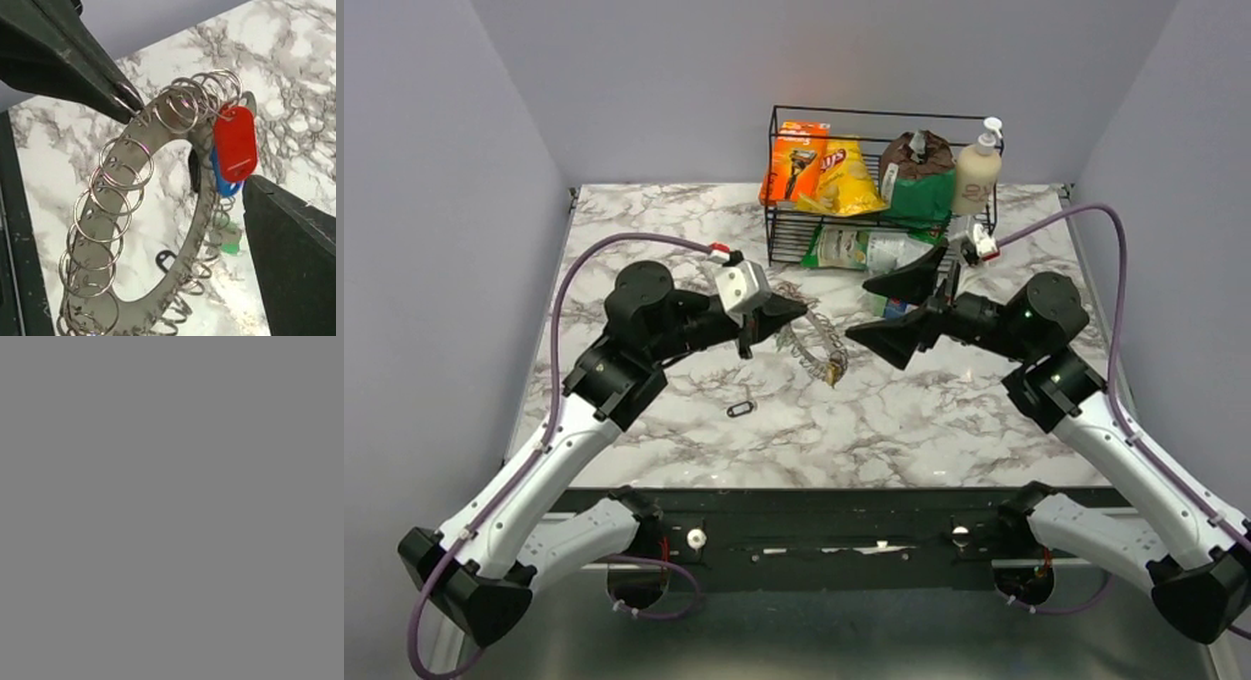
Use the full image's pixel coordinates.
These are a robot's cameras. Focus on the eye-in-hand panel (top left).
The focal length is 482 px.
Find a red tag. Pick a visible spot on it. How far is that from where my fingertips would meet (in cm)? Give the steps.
Where the fingertips would meet: pixel (103, 188), depth ≈ 14.9 cm
Red tag: pixel (236, 142), depth ≈ 20.3 cm
Ahead = object depth − fingertip depth = 20.3 − 14.9 = 5.4 cm
Right of the fingertips ≈ 5.4 cm
Down from the fingertips ≈ -1.2 cm
Total distance = √(ahead² + right² + down²) = √(5.4² + 5.4² + (-1.2)²) = 7.7 cm
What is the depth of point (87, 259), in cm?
19.9
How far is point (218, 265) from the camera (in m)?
0.502
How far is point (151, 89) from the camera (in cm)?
73.4
